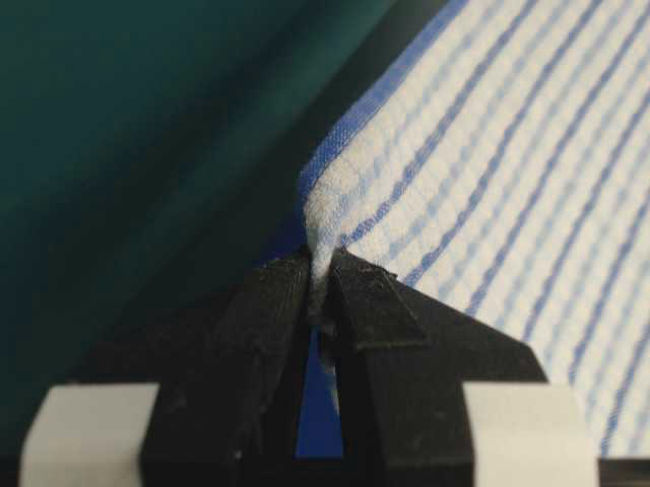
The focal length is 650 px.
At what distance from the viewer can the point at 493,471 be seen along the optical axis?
2.93 inches

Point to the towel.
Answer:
(488,171)

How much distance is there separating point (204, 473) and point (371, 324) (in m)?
0.04

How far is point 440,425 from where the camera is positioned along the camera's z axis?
84mm

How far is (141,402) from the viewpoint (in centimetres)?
8.3

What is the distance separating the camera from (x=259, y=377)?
9.1cm

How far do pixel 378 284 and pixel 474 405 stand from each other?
47mm

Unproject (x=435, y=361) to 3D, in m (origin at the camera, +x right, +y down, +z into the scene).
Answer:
(0.017, 0.017, 0.091)

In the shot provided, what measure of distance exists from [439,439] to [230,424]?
0.03 meters

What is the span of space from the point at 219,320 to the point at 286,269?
3.7cm

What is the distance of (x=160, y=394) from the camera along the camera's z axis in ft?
0.29

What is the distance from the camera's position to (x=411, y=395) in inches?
3.45

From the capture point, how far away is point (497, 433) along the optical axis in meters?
0.08

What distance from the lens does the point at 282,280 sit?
0.419 ft

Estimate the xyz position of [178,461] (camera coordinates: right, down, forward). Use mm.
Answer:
(-17, 27, 80)
